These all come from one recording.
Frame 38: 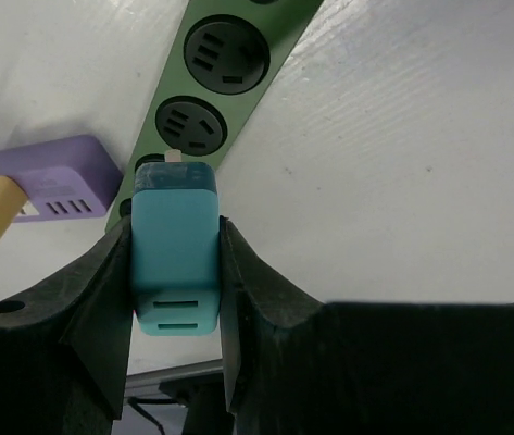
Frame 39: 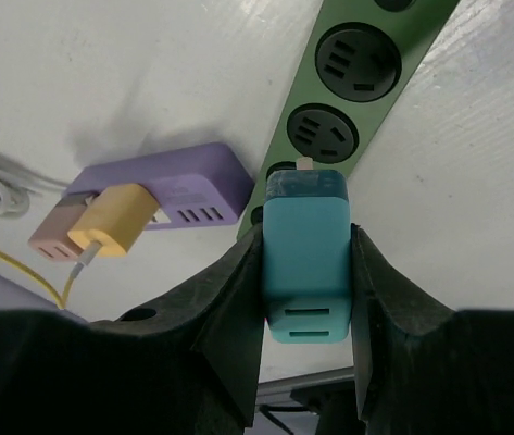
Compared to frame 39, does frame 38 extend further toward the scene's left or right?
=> right
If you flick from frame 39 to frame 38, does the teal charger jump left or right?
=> left
